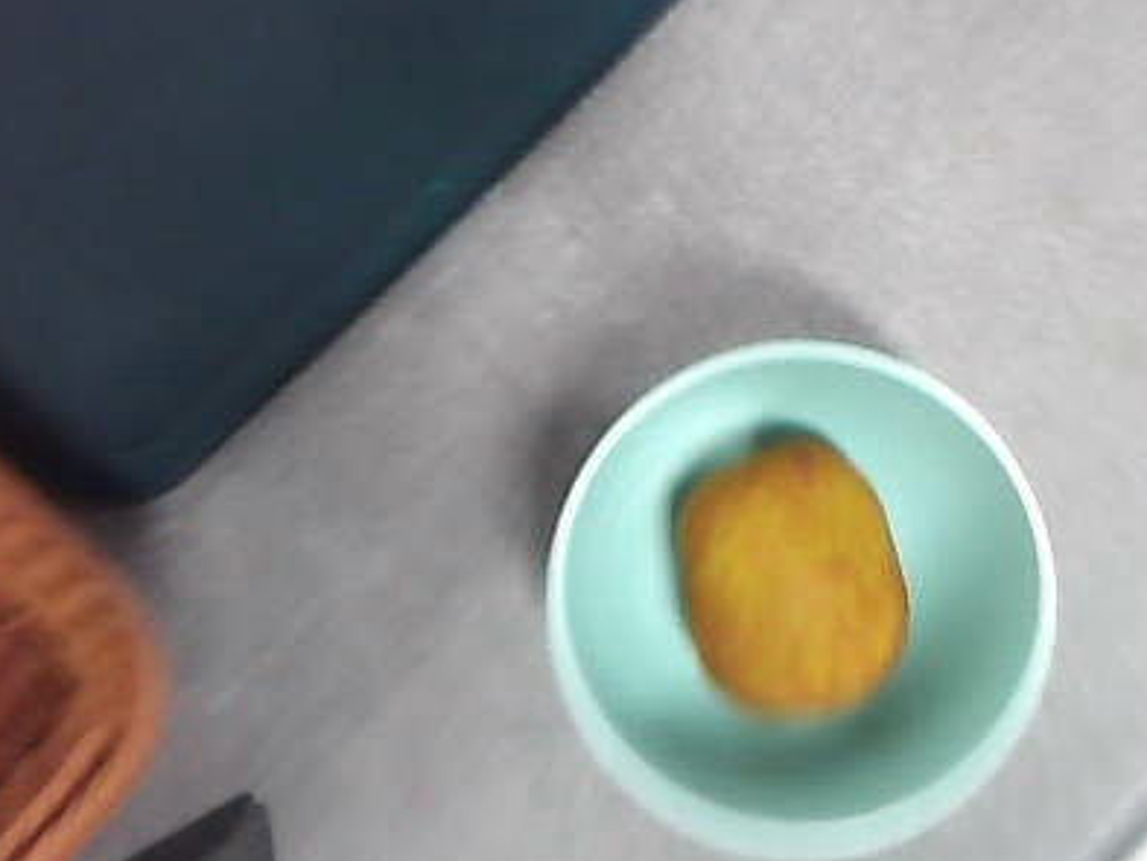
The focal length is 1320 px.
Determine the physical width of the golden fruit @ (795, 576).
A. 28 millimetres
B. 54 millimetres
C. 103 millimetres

B.

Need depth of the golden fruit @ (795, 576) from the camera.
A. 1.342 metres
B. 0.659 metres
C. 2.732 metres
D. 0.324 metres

D.

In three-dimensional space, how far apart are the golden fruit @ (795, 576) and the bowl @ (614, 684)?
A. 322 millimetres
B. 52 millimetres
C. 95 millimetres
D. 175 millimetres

B.

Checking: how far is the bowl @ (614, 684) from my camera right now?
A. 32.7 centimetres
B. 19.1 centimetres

A.

